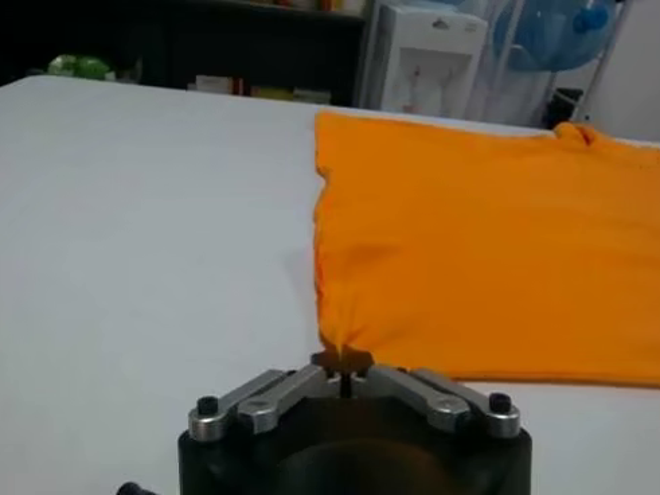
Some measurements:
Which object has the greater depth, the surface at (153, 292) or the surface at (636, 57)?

surface at (636, 57)

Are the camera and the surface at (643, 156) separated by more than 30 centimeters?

yes

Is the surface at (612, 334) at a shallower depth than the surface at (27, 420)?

no

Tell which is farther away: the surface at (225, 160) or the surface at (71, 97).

surface at (71, 97)

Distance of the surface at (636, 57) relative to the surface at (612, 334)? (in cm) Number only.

202.5

